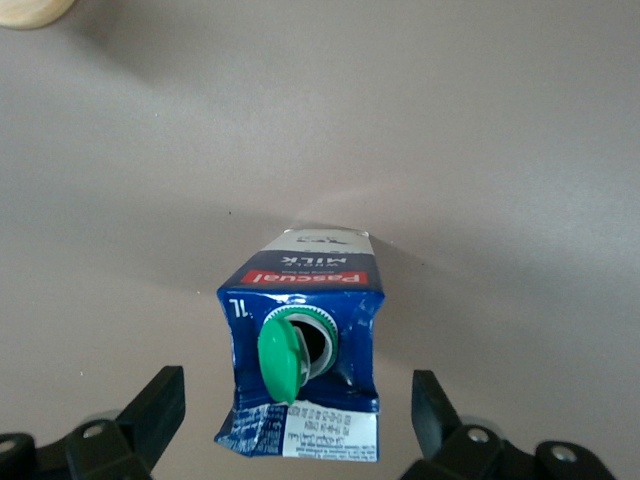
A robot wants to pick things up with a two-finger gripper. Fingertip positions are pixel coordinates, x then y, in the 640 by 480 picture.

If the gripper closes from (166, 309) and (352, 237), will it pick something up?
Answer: No

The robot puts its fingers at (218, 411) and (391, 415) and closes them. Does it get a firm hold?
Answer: Yes

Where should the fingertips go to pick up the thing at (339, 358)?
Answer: [[215, 353], [400, 361]]

